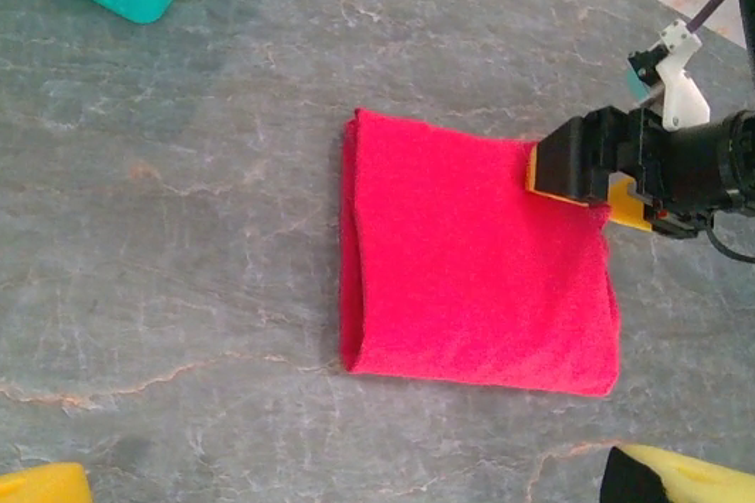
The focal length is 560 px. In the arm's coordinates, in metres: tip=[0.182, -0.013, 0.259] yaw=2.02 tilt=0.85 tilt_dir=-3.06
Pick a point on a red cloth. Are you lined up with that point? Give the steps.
Red cloth: at (474, 277)
Going straight down, the gripper lands at: (182, 465)
Error right in the image ≈ 0.181 m
Error up in the image ≈ 0.120 m
Image right, in the arm's axes = (cos(yaw), sin(yaw)) = (cos(2.02), sin(2.02)) = (-0.434, 0.901)
Image up, in the arm's axes = (-sin(yaw), cos(yaw)) = (-0.901, -0.434)
Move = error right * image right + error up * image up = 0.181 * (-0.434, 0.901) + 0.120 * (-0.901, -0.434) = (-0.187, 0.111) m
Goal = tip + move = (0.182, -0.013) + (-0.187, 0.111) = (-0.005, 0.098) m
Length of the move = sqrt((-0.187)^2 + 0.111^2) = 0.217 m
Lined up (within 0.02 m)? 0.217 >= 0.02, so no
